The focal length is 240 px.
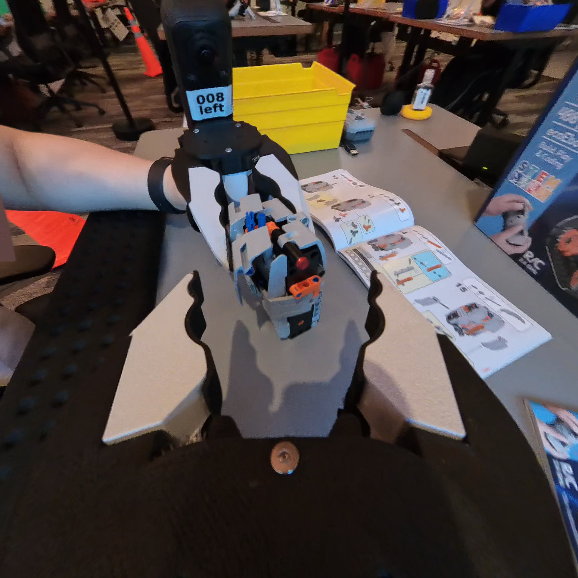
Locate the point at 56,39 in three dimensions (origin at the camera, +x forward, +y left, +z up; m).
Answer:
(2.321, 2.226, 2.384)

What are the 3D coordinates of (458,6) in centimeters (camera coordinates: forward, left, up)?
(175.6, -122.6, 204.8)

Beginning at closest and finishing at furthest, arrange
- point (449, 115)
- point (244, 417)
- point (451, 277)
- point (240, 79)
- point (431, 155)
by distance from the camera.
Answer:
point (244, 417), point (451, 277), point (431, 155), point (240, 79), point (449, 115)

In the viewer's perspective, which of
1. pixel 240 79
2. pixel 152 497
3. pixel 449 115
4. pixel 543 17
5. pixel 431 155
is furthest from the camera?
pixel 543 17

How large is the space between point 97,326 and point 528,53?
2925 millimetres

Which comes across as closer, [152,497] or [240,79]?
[152,497]

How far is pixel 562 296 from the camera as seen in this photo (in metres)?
0.248

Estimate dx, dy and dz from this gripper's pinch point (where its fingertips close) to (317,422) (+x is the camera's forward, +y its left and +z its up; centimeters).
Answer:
(3.5, -2.4, -11.7)

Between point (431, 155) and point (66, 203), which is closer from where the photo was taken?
point (66, 203)

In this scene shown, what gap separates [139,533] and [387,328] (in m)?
0.082

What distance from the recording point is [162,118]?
2626mm

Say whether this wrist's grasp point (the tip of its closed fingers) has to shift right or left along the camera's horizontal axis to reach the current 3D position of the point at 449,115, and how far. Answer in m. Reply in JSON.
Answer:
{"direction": "right", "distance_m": 0.398}

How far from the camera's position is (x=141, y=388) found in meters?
0.068

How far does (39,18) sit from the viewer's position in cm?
214.7

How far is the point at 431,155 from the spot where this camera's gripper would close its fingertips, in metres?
0.487

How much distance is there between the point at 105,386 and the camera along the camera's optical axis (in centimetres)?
6.9

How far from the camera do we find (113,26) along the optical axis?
4176mm

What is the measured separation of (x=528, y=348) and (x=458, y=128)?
55.8 centimetres

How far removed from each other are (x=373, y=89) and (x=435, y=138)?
3.511m

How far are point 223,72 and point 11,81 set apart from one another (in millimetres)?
3970

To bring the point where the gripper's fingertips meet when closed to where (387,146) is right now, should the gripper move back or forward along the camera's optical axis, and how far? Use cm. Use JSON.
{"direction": "forward", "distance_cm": 34.7}

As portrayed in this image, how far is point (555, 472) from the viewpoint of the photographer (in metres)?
0.163

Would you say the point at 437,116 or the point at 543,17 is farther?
the point at 543,17

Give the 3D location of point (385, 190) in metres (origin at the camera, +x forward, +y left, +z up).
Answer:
(0.395, -0.158, 0.161)

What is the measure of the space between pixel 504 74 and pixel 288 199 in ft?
8.234

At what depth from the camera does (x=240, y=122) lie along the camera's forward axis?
23.8cm

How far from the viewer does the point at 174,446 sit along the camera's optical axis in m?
0.064
